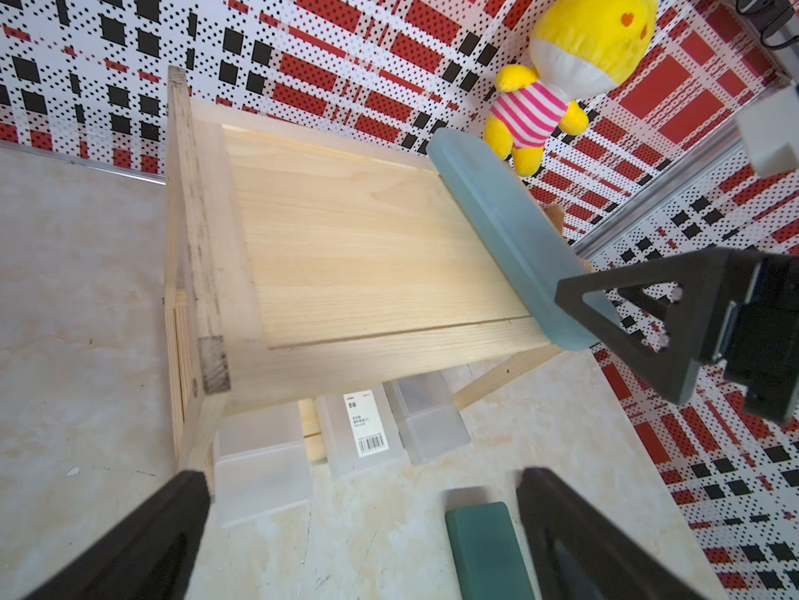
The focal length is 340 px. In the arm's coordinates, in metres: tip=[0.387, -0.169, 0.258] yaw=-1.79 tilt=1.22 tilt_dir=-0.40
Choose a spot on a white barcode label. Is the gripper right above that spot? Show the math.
White barcode label: at (365, 424)
Where the gripper would land: (225, 565)
Offset right in the image ≈ 0.097 m
Offset up in the image ≈ 0.102 m
Image right, in the arm's axes = (cos(yaw), sin(yaw)) = (cos(-1.79), sin(-1.79)) = (-0.217, -0.976)
Image up, in the arm's axes = (-sin(yaw), cos(yaw)) = (0.976, -0.217)
Move = offset right · image right + offset up · image up = 0.097 · (-0.217, -0.976) + 0.102 · (0.976, -0.217) = (0.079, -0.117) m
Goal = tip + move = (0.387, -0.169) + (0.079, -0.117) = (0.466, -0.286) m
Distance to move = √(0.079² + (-0.117)²) = 0.141 m
Lined up (within 0.02 m)? 0.141 ≥ 0.02, so no
